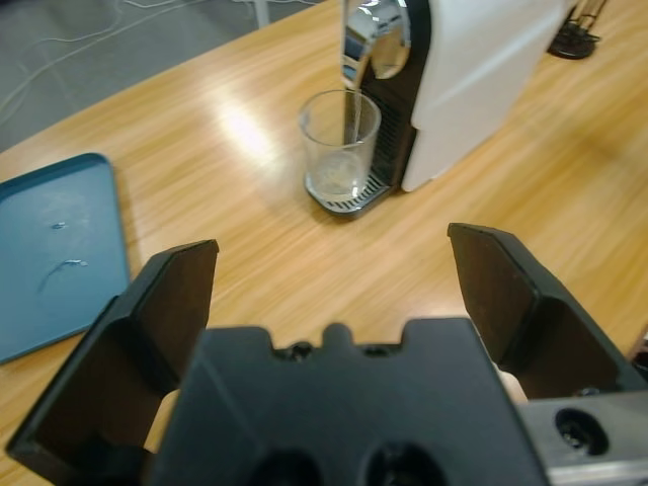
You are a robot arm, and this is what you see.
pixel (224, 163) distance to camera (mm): 389
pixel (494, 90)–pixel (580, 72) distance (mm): 318
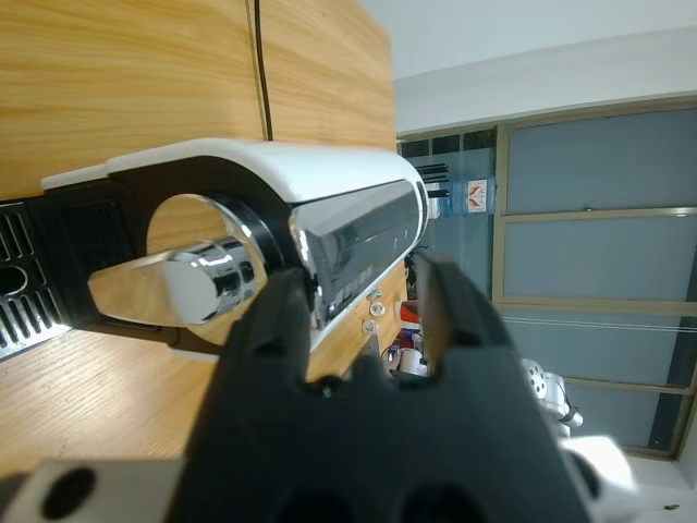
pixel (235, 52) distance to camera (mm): 365
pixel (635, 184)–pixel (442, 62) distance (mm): 1012
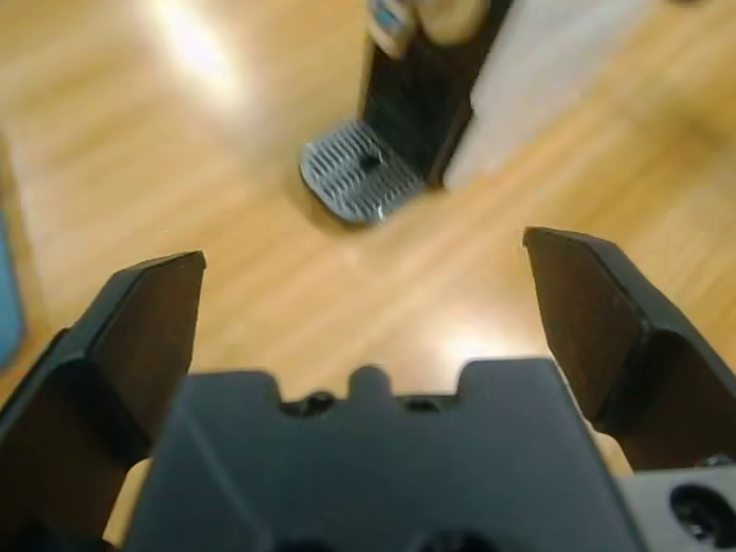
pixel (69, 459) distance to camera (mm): 70
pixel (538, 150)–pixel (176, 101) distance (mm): 318
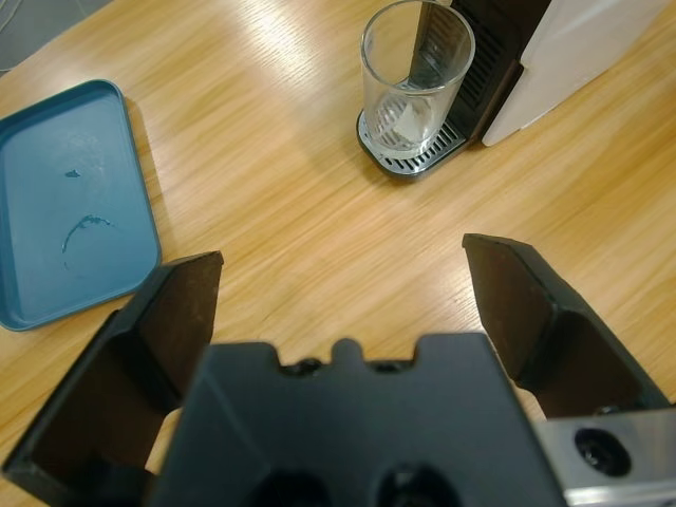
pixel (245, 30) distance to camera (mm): 340
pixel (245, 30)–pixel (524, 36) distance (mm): 298
